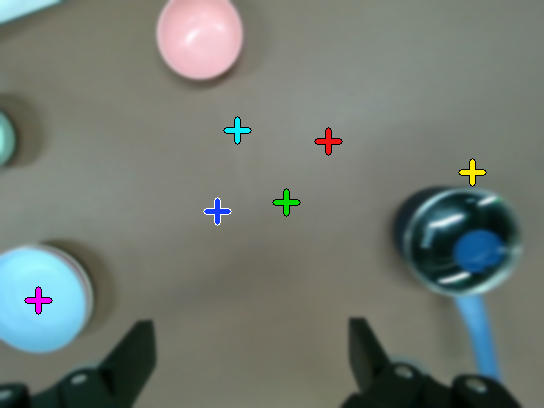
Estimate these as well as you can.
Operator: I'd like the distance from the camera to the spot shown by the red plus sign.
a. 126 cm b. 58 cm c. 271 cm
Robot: b.
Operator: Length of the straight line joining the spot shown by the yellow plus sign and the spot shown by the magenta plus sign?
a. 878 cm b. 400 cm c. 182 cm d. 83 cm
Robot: d.
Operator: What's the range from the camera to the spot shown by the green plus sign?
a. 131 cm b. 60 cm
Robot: b.
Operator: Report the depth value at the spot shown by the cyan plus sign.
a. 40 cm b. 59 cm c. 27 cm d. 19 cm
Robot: b.
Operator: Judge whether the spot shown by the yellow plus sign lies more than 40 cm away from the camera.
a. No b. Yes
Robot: b.
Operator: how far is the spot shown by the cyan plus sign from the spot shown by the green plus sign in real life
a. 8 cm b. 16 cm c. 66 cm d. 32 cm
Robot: b.
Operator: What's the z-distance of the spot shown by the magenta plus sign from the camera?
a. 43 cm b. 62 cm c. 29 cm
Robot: b.
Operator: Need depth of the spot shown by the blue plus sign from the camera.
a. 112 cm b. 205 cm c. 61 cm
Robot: c.
